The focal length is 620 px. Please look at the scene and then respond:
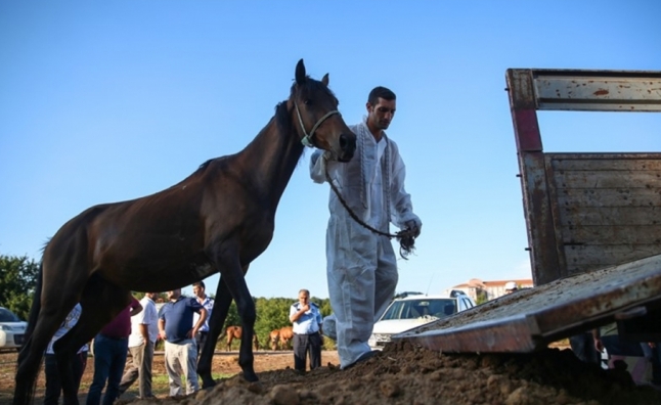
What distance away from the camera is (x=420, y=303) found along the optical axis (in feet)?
46.5

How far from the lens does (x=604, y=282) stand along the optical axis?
329 cm

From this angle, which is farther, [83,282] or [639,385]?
[83,282]

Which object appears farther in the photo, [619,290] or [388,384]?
[388,384]

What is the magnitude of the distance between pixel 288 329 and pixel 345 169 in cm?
2835

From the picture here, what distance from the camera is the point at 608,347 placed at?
299 inches

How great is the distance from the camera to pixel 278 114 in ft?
16.8

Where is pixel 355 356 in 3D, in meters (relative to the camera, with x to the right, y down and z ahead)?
(0.20, 1.23, 4.99)

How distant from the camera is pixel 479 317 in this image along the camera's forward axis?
14.4 feet

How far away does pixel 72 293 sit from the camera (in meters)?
5.00

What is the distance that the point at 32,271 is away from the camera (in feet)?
135

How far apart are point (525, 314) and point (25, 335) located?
13.9ft

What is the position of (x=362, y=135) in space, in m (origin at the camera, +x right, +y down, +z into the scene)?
(0.28, -0.58, 5.41)

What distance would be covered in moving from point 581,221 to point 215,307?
3.59 m

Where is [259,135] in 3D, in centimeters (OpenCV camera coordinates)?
(-59, -56, 518)

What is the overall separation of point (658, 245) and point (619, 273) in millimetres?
2800

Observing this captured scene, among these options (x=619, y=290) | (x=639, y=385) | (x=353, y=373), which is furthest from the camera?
(x=353, y=373)

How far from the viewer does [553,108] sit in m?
6.61

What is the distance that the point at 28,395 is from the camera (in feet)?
16.3

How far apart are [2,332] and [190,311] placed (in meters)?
16.3

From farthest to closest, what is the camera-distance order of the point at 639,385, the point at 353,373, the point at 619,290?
1. the point at 353,373
2. the point at 639,385
3. the point at 619,290

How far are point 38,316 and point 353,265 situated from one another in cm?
261
